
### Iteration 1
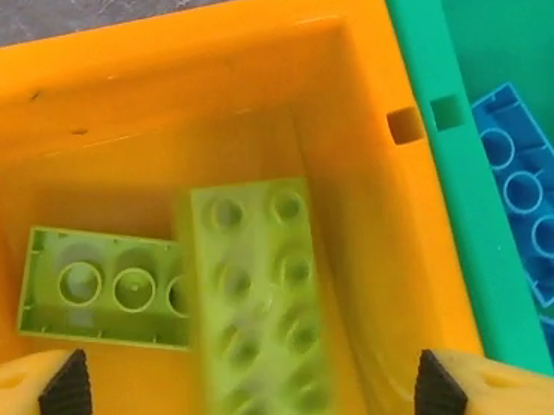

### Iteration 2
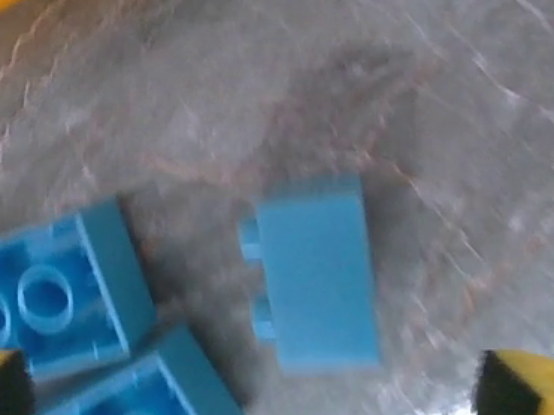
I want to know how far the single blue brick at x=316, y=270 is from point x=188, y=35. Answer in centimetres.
That's roughly 6.4cm.
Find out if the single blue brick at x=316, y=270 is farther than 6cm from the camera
Yes
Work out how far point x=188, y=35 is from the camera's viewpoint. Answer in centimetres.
About 13.4cm from the camera.
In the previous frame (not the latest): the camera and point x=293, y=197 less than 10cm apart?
No
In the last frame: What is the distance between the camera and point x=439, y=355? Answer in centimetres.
I'd estimate 14.1cm.
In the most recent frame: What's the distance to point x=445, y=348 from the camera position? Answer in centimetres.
Looks like 14.0cm.
